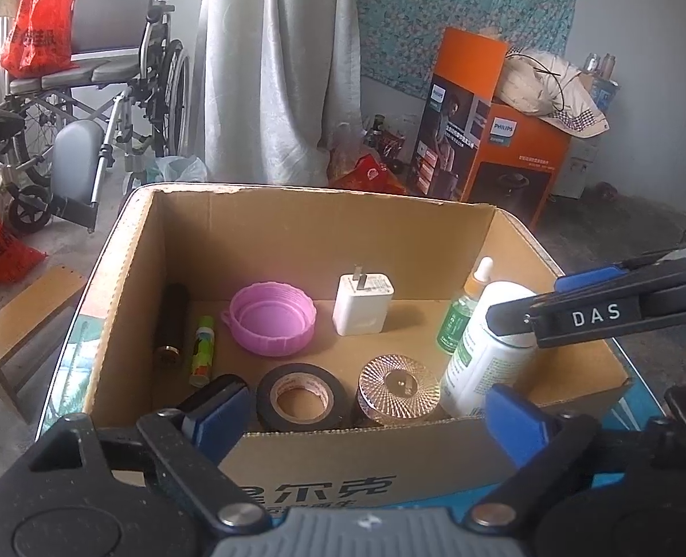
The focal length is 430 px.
How far into the scene is the curtain at (278,42), counting from the camera? Answer: 111.3 cm
How far apart, point to point, are the surface at (663,342) and the white bottle at (484,352)? Answer: 156.2 cm
What's the z-distance of the dark cylinder at (171,322) from the camera? Answer: 33.8 cm
the white bottle at (484,352) further from lens than the wheelchair at (118,71)
Yes or no? Answer: no
What's the distance from my viewpoint to the surface at (537,131)? Answer: 141.0 cm
Camera-to-surface at (423,188) range? Answer: 178.8 cm
What distance separates the open cardboard box at (307,220) from the camera? Answer: 37.0 cm
Please tell me the depth of the green tube at (202,349) as seen from the camera. Answer: 32.7 cm
